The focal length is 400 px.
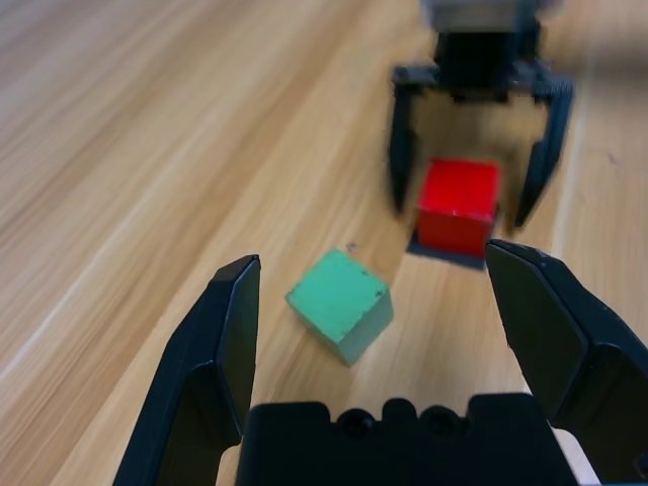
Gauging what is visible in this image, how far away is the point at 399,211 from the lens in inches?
10.68

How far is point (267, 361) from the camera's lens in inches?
9.04

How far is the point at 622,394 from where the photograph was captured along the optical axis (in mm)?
72

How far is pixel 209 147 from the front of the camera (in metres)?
0.34

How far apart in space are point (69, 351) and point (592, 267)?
0.32 m

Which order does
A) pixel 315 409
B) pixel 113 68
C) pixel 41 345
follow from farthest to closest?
pixel 113 68 → pixel 41 345 → pixel 315 409

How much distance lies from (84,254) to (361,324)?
226 millimetres

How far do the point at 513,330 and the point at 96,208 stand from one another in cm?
32.9

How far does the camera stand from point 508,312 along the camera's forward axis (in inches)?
4.29

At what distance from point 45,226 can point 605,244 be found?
0.40 metres

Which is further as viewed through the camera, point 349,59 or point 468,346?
point 349,59

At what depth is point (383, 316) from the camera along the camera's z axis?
217 mm

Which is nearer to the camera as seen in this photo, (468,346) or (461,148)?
(468,346)

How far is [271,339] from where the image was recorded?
0.24 m

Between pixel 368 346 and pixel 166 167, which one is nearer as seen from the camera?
pixel 368 346

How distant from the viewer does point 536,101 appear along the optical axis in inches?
8.83

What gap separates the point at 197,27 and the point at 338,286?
390mm

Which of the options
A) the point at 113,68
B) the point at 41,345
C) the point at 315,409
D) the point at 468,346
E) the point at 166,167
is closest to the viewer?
the point at 315,409

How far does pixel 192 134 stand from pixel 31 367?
0.22m

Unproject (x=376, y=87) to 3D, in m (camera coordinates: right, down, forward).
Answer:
(0.045, -0.137, 0.344)

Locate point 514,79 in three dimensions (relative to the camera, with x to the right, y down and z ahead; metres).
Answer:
(0.104, -0.091, 0.217)

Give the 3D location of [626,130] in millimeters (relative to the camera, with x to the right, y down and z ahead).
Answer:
(206, -79, 271)

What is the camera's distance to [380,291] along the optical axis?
0.20m
